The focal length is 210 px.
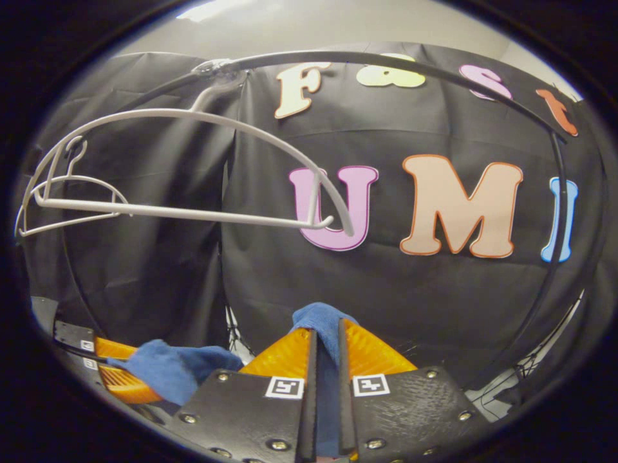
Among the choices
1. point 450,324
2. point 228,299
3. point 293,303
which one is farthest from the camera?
point 228,299

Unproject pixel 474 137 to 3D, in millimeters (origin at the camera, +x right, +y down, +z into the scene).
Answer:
(453, -308, 374)

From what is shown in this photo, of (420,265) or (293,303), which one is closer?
(420,265)

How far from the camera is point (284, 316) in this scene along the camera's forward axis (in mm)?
746

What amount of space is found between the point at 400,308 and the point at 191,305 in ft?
2.702

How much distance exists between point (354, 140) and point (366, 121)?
0.085m

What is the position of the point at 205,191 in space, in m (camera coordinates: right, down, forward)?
(-0.413, -0.178, 0.723)

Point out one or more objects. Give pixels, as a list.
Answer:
- cloth (176, 373)
- black curved rail (402, 61)
- bare white hanger (183, 212)

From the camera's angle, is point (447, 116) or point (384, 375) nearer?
point (384, 375)

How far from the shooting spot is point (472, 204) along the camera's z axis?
0.398 metres

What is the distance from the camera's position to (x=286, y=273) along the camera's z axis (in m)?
0.720

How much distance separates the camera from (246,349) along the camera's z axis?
93.5cm

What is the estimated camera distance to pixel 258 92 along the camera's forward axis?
0.755m

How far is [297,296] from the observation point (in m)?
0.708

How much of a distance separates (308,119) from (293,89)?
23.6cm

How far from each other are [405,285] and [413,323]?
6.21 inches

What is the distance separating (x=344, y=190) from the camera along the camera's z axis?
0.580 metres

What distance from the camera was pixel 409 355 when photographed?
53.2 centimetres
